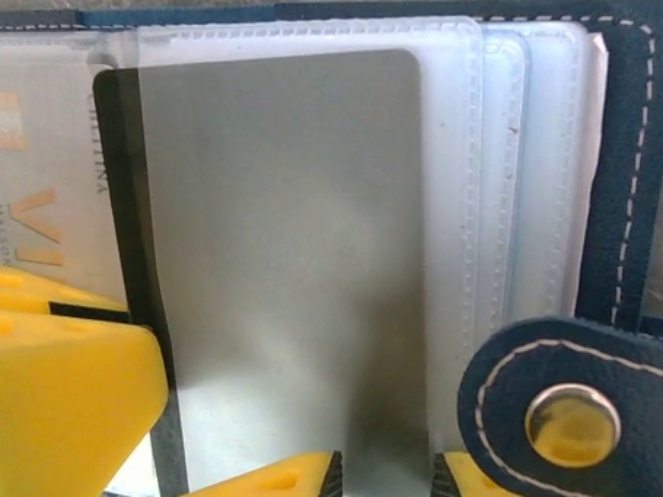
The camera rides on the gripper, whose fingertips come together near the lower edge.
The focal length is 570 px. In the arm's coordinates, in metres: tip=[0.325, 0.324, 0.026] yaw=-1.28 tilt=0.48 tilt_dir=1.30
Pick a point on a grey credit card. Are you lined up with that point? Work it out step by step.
Grey credit card: at (281, 252)
Spot straight below the gripper: (391, 476)
Error right in the picture ≈ -0.016 m
Error up in the picture ≈ 0.037 m
Picture right, in the arm's axes = (cos(yaw), sin(yaw)) = (cos(-1.28), sin(-1.28)) = (0.287, -0.958)
Picture up, in the arm's axes = (-sin(yaw), cos(yaw)) = (0.958, 0.287)
Move = error right × picture right + error up × picture up = -0.016 × (0.287, -0.958) + 0.037 × (0.958, 0.287) = (0.031, 0.026) m
Goal = tip + move = (0.325, 0.324) + (0.031, 0.026) = (0.356, 0.350) m
Distance to move = √(0.031² + 0.026²) = 0.040 m
Lined up (within 0.02 m)? 0.040 ≥ 0.02, so no
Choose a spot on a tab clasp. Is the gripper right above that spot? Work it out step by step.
Tab clasp: at (602, 420)
Spot straight below the gripper: (391, 476)
Error right in the picture ≈ 0.032 m
Error up in the picture ≈ 0.025 m
Picture right, in the arm's axes = (cos(yaw), sin(yaw)) = (cos(-1.28), sin(-1.28)) = (0.287, -0.958)
Picture up, in the arm's axes = (-sin(yaw), cos(yaw)) = (0.958, 0.287)
Move = error right × picture right + error up × picture up = 0.032 × (0.287, -0.958) + 0.025 × (0.958, 0.287) = (0.033, -0.023) m
Goal = tip + move = (0.325, 0.324) + (0.033, -0.023) = (0.358, 0.301) m
Distance to move = √(0.033² + (-0.023)²) = 0.040 m
Lined up (within 0.02 m)? 0.040 ≥ 0.02, so no
